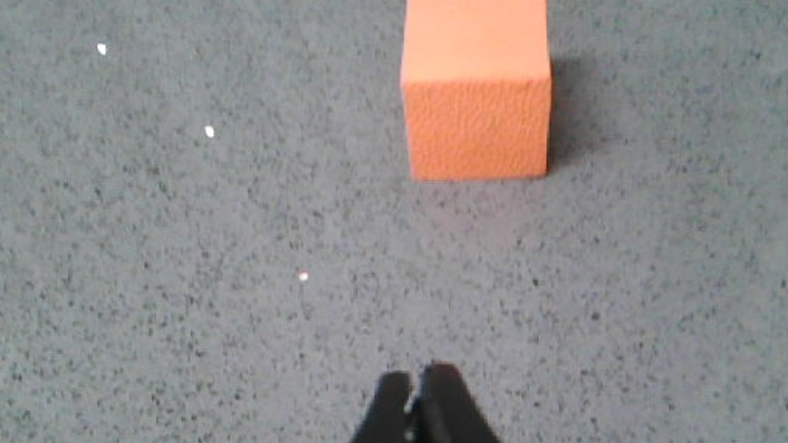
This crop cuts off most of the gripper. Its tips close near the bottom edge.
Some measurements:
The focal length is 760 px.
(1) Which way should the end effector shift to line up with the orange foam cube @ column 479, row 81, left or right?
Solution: Right
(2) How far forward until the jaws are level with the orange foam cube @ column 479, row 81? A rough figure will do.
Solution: 20 centimetres
